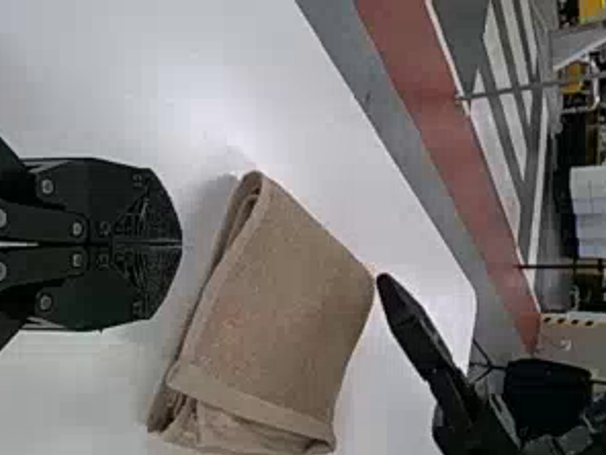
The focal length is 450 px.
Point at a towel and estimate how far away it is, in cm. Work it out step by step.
Location: (279, 308)
Edges: (233, 453), (320, 223)
Apparent size = sqrt((320 - 233)**2 + (453 - 223)**2) = 246 px
Physical size ~ 19.1 cm
Distance = focal length * physical size / apparent size = 450 * 19.1 / 246 = 34.9 cm
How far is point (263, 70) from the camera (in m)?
0.384
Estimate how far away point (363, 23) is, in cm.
216.9
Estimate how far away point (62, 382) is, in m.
0.246
